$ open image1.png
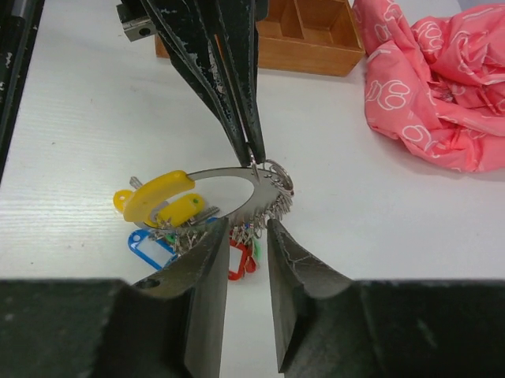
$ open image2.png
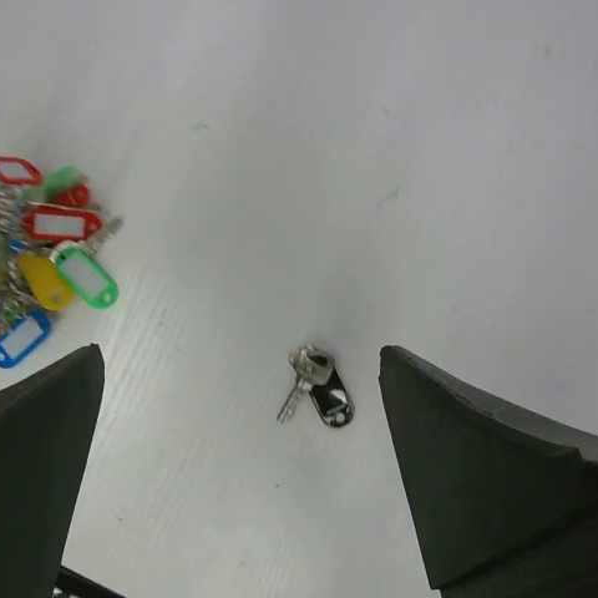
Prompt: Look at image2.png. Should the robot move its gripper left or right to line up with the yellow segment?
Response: Left

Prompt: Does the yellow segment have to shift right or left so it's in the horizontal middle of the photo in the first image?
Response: Right

